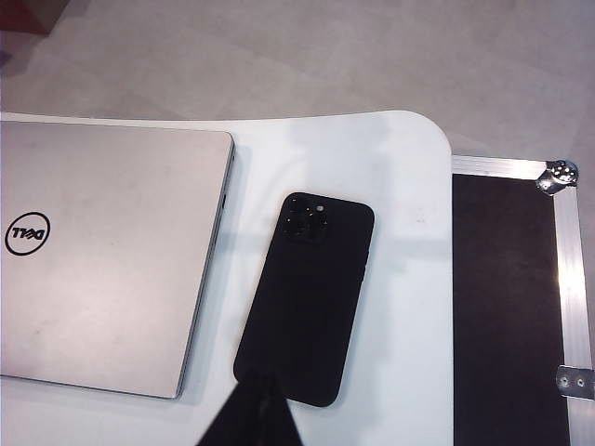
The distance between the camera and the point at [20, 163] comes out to 0.394 m.
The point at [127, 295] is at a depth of 0.335 m.
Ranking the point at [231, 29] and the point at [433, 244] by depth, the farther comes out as the point at [231, 29].
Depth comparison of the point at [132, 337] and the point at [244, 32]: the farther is the point at [244, 32].
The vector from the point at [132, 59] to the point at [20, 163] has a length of 1.132 m.
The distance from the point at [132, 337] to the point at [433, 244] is 0.247 m.
